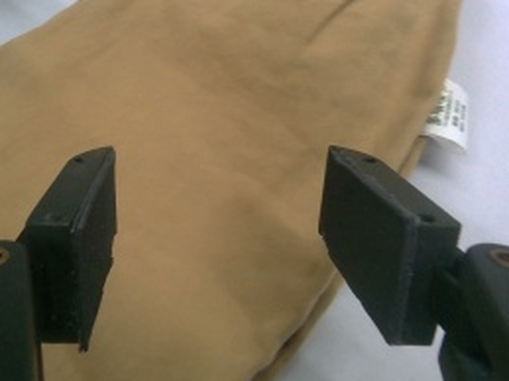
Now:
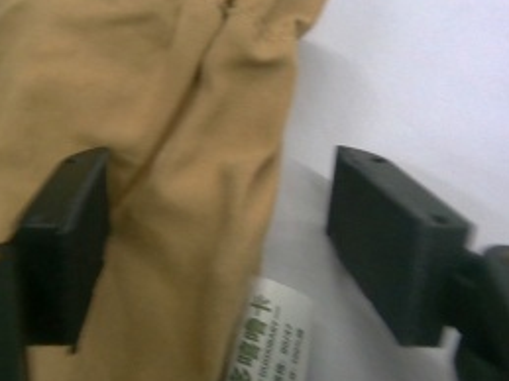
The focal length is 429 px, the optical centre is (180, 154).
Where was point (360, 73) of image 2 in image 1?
[477, 1]
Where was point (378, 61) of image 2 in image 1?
out of view
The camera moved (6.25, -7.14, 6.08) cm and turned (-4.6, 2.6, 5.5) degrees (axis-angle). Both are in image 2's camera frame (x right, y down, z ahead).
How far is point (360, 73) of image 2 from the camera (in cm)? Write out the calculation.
Match in image 1: (477, 1)
Lens distortion: small
With the camera's turn undone = (477, 1) rotated by (4.6, -2.6, -5.5) degrees = (441, -61)
Shift in y = -61 - 73 = -134 px
Pixels from centre = -61 - 154 = -215 px
Depth = (focal length * move down - pixels from centre * move ahead) / shift = (429 * (-7.14) - (-215) * 6.08) / (-134) = (-3063.06 - (-1307.2)) / (-134) = -1755.86 / (-134) = 13.1 cm
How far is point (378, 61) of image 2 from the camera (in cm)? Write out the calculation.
Match in image 1: out of view, so can't triangulate
Depth by eye: about 12.8 cm
